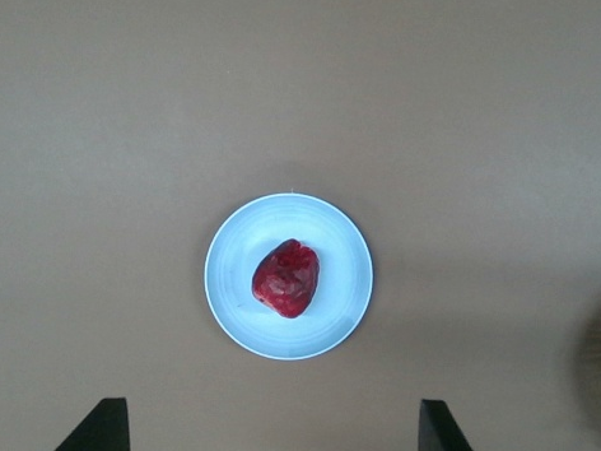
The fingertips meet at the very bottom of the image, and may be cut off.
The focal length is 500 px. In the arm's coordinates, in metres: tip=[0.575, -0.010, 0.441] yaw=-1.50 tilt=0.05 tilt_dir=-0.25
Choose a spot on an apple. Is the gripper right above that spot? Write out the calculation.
Apple: pixel (287, 279)
Spot straight below the gripper: (289, 293)
Error right in the image ≈ -0.002 m
Error up in the image ≈ 0.013 m
Image right, in the arm's axes = (cos(yaw), sin(yaw)) = (cos(-1.50), sin(-1.50)) = (0.071, -0.997)
Image up, in the arm's axes = (-sin(yaw), cos(yaw)) = (0.997, 0.071)
Move = error right * image right + error up * image up = -0.002 * (0.071, -0.997) + 0.013 * (0.997, 0.071) = (0.013, 0.003) m
New position = tip + move = (0.575, -0.010) + (0.013, 0.003) = (0.588, -0.007) m
Length of the move = sqrt(0.013^2 + 0.003^2) = 0.013 m
Lined up (within 0.02 m)? 0.013 < 0.02, so yes
